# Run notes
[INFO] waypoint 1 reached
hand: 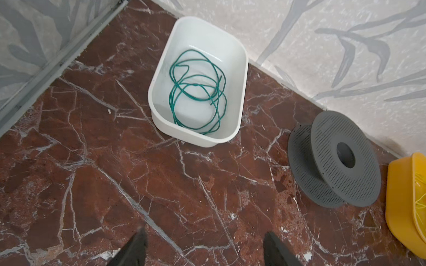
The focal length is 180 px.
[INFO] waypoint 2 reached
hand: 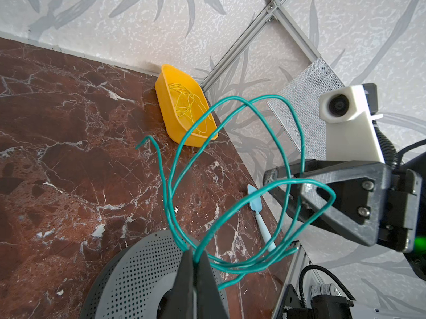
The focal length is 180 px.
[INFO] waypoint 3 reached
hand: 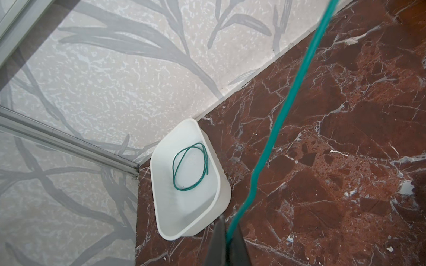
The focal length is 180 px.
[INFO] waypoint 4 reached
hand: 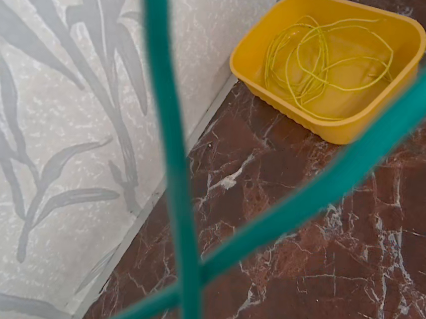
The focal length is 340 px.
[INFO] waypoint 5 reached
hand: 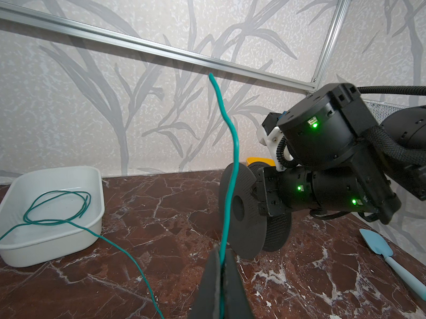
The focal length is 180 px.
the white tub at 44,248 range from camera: 0.330 m
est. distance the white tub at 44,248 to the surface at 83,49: 0.449 m
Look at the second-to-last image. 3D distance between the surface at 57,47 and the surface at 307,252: 0.397 m
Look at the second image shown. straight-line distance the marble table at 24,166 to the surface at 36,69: 0.192 m
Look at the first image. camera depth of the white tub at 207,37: 0.409 m
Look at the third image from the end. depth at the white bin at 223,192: 0.342 m
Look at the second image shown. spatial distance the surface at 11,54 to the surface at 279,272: 0.789 m
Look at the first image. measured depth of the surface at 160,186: 0.303 m
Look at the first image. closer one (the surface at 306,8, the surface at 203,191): The surface at 203,191
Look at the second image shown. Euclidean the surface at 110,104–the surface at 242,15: 0.539 m
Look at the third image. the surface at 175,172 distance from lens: 0.511 m
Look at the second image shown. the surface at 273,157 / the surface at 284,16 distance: 0.462 m
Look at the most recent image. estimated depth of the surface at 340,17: 0.726 m
